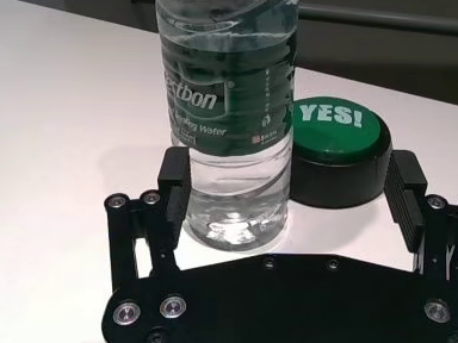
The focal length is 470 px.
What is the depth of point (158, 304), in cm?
10.4
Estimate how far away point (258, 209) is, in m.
0.239
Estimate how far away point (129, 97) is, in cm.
39.1
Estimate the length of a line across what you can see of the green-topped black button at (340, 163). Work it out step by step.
Physical size ≈ 7.1 cm
Opposite edges: (340, 208), (342, 99)
Size in pixels = √((342 − 340)² + (208 − 99)²) = 109 px
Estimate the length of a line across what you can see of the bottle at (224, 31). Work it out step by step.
Physical size ≈ 5.6 cm
Opposite edges: (159, 31), (295, 31)
Size in pixels = 295 − 159 = 136 px
